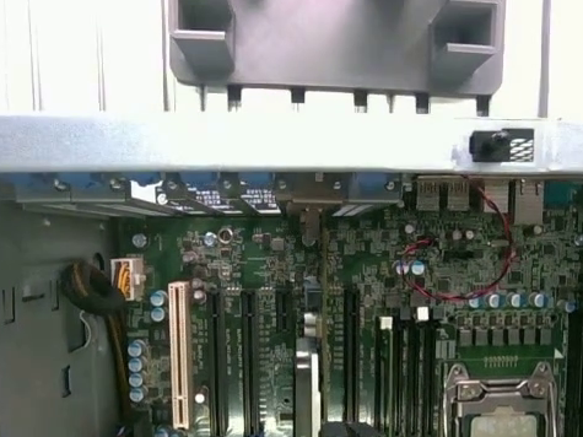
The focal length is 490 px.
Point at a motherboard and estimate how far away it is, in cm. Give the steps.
Pixel: (430, 303)
Edge pixels: (129, 339), (569, 338)
Span in the image = √((569 − 129)² + (339 − 338)²) = 440 px
Actual span ≈ 27.3 cm
Depth = focal length × actual span ÷ span in the image = 490 × 27.3 ÷ 440 = 30.4 cm
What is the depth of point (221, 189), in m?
0.181
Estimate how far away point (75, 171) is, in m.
0.138
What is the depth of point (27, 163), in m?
0.136
